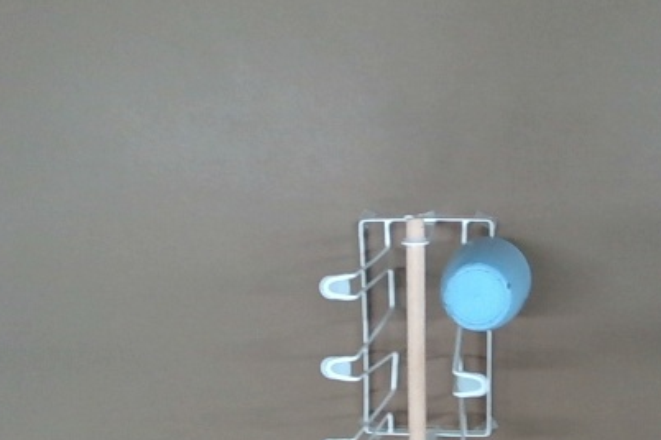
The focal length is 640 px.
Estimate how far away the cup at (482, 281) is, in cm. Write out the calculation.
Physical size ≈ 6.9 cm
Edge pixels: (454, 253), (516, 315)
Apparent size = sqrt((516 - 454)^2 + (315 - 253)^2) = 88 px
Distance from the camera = focal length * physical size / apparent size = 640 * 6.9 / 88 = 50.2 cm
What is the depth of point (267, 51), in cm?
62.4
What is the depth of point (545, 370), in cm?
66.3
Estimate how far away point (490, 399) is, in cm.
67.1
